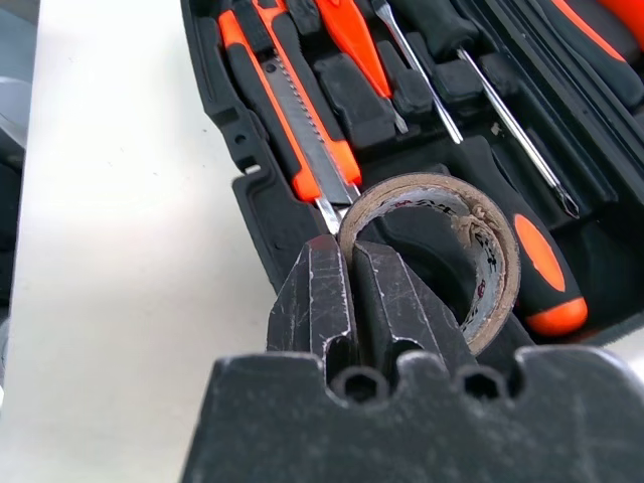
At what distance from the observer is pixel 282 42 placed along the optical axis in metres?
0.193

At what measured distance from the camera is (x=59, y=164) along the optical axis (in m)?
0.204

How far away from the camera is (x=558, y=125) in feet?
0.547

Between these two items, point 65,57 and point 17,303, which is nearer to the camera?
point 17,303

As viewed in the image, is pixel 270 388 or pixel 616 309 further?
pixel 616 309

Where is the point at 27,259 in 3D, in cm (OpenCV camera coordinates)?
(-13.8, 1.0, 18.5)

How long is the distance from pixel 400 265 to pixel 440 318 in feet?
0.056

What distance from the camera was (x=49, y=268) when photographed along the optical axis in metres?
0.183

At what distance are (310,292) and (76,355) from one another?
0.485 feet

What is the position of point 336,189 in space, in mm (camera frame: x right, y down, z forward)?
(7, -20, 164)

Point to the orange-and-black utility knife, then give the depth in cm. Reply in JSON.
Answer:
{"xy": [293, 121], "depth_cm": 17.7}

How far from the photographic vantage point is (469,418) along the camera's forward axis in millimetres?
46

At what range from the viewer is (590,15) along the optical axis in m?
0.193

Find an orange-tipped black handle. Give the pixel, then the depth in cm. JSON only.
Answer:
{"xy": [523, 231], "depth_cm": 14.7}

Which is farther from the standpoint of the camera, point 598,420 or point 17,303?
point 17,303

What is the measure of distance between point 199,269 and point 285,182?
56mm

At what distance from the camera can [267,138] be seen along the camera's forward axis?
0.172 metres

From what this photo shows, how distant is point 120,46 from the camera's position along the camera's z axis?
231mm

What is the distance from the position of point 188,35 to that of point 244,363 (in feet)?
0.616
